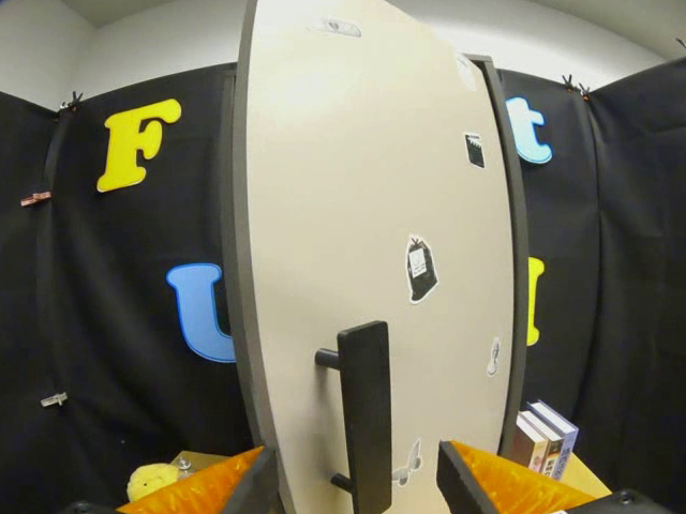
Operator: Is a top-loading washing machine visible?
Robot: No
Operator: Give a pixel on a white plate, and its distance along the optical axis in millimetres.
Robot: Not found
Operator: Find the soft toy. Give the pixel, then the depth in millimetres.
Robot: (152, 481), 512 mm
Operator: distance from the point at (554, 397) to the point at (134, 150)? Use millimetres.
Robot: 1597
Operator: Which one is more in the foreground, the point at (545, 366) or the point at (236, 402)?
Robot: point at (236, 402)
